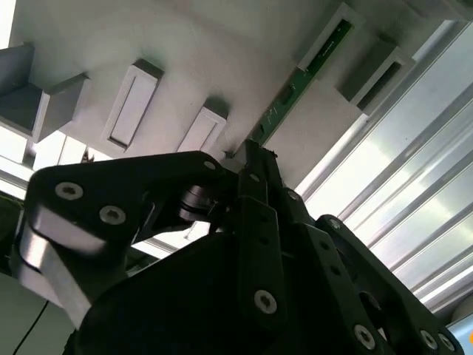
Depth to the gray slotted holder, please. Approx. 17 centimeters.
